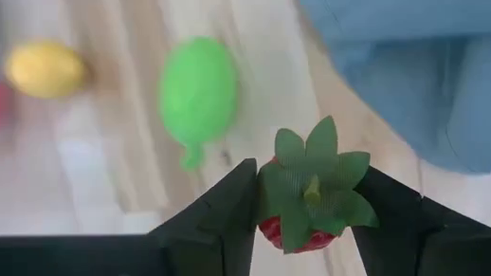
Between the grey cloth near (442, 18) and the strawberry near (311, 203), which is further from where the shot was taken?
the grey cloth

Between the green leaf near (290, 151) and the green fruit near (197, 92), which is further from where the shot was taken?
the green fruit

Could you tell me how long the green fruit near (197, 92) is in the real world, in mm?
85 mm

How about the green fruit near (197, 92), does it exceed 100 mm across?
no

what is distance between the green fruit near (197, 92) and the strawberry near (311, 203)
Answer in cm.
11.6 cm

